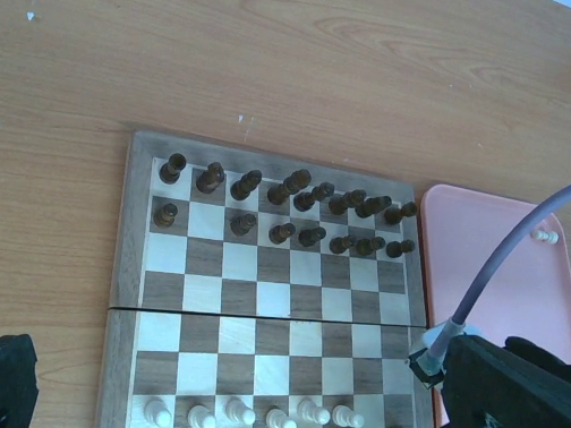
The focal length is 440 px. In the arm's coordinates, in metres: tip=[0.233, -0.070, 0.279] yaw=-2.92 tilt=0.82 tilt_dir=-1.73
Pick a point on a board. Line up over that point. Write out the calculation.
Board: at (222, 315)
Spot straight below the gripper: (111, 351)
Gap right in the picture ≈ 0.083 m
Gap up in the picture ≈ 0.027 m
Picture right, in the arm's axes = (cos(yaw), sin(yaw)) = (cos(-2.92), sin(-2.92)) = (-0.976, -0.220)
Picture up, in the arm's axes = (-sin(yaw), cos(yaw)) = (0.220, -0.976)
Move = gap right × picture right + gap up × picture up = 0.083 × (-0.976, -0.220) + 0.027 × (0.220, -0.976) = (-0.075, -0.045) m
Target = tip + move = (0.233, -0.070) + (-0.075, -0.045) = (0.158, -0.115) m
Length of the move = √((-0.075)² + (-0.045)²) = 0.087 m
Lined up to begin with (within 0.02 m)? 0.087 ≥ 0.02, so no
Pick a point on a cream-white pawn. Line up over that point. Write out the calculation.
Cream-white pawn: at (278, 419)
Spot straight below the gripper: (111, 351)
Gap right in the picture ≈ 0.126 m
Gap up in the picture ≈ -0.049 m
Picture right, in the arm's axes = (cos(yaw), sin(yaw)) = (cos(-2.92), sin(-2.92)) = (-0.976, -0.220)
Picture up, in the arm's axes = (-sin(yaw), cos(yaw)) = (0.220, -0.976)
Move = gap right × picture right + gap up × picture up = 0.126 × (-0.976, -0.220) + (-0.049) × (0.220, -0.976) = (-0.134, 0.020) m
Target = tip + move = (0.233, -0.070) + (-0.134, 0.020) = (0.099, -0.050) m
Length of the move = √((-0.134)² + 0.020²) = 0.135 m
Lined up to begin with (within 0.02 m)? 0.135 ≥ 0.02, so no
